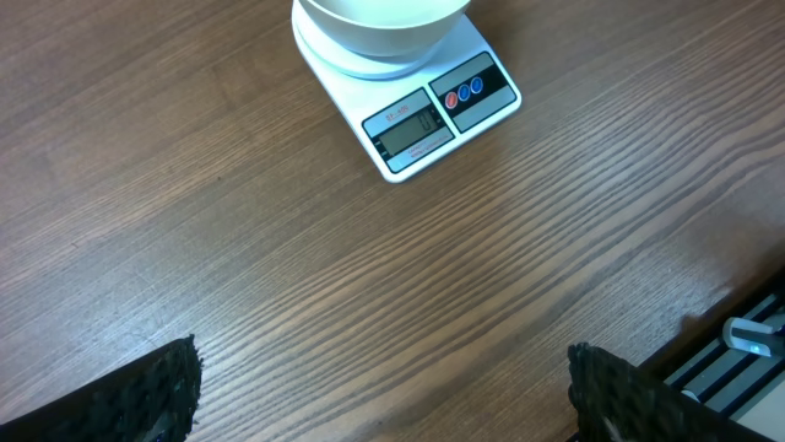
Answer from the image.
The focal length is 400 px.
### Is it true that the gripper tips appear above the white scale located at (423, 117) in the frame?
No.

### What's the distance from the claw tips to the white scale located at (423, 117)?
About 0.291 m straight-line.

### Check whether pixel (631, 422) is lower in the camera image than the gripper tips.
Yes.

